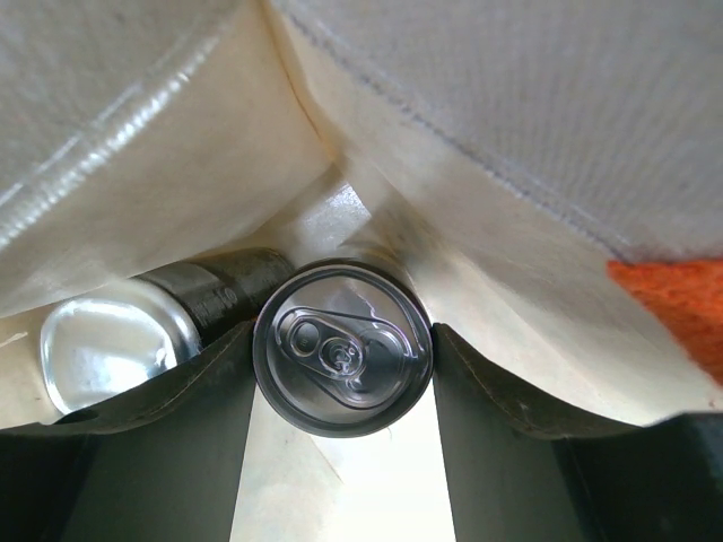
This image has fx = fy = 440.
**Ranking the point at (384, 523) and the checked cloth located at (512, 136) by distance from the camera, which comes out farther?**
Not in the image.

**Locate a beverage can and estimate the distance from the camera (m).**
(341, 351), 0.13 meters

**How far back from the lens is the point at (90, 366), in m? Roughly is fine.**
0.13 meters.

